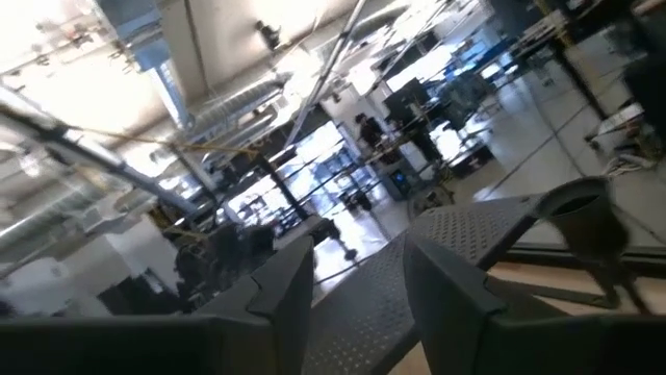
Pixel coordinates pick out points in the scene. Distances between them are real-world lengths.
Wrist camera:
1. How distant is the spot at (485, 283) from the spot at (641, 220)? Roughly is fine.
2191 mm.
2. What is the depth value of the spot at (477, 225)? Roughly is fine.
358 mm.
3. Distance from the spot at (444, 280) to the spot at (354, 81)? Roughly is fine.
5140 mm.
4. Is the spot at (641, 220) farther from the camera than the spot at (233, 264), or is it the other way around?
The spot at (641, 220).
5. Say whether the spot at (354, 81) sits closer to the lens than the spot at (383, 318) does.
No.
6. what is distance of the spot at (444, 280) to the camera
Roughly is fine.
77 mm.
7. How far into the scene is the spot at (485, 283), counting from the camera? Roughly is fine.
70 mm.
